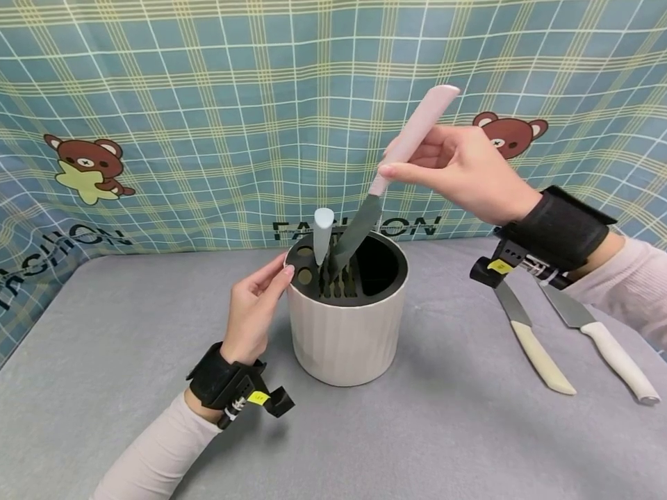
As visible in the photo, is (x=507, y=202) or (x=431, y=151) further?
(x=431, y=151)

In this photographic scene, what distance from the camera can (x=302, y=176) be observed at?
1.824 feet

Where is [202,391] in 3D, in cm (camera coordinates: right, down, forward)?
(-13.0, 15.5, 31.4)

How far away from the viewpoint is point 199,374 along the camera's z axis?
0.32m

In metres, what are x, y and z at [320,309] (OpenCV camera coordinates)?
(-0.014, 0.069, 0.344)

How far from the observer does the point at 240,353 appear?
12.89 inches

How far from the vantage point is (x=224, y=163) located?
0.51 m

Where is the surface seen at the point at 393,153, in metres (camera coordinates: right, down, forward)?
(0.052, -0.094, 0.294)

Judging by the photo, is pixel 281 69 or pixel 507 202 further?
pixel 281 69

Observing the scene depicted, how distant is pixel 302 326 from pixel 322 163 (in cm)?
29.3

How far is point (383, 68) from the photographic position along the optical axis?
0.42 meters

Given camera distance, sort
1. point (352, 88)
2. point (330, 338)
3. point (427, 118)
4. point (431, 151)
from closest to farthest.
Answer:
point (427, 118) < point (431, 151) < point (330, 338) < point (352, 88)

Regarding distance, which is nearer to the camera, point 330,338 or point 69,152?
point 330,338

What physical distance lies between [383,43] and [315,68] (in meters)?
0.09

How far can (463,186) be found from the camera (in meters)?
0.27

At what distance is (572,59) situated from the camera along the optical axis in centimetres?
43.0

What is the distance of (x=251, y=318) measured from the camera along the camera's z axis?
0.33m

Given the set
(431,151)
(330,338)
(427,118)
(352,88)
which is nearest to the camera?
(427,118)

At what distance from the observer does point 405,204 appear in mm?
629

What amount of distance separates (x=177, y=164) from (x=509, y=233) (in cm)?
46.4

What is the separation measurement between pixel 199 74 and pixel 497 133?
0.43 metres

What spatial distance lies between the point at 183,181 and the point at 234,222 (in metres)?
0.15

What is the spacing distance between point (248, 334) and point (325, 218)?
6.20 inches
